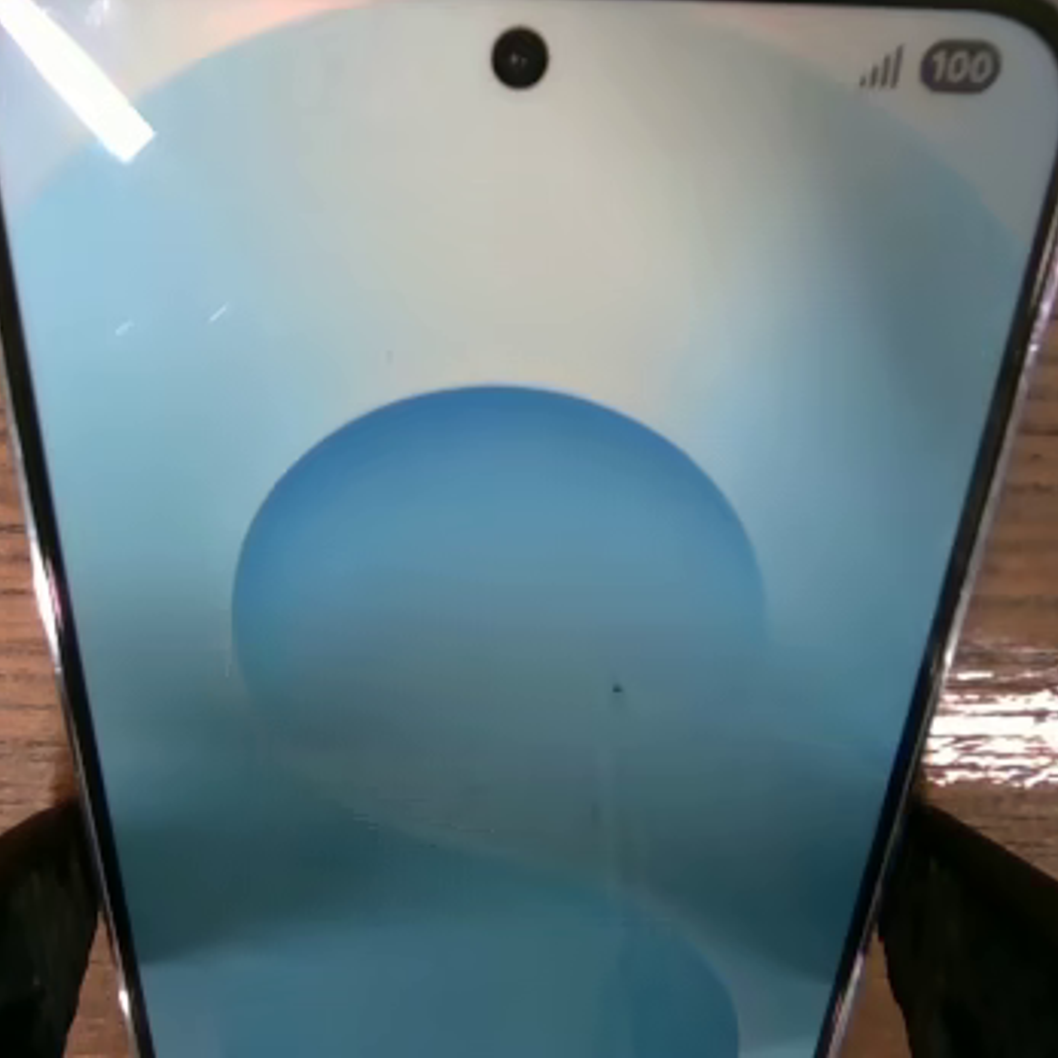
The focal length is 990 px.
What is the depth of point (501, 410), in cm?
6.9
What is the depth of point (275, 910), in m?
0.089
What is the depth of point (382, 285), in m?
0.066
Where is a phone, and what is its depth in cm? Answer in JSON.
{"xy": [525, 275], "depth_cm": 6.6}
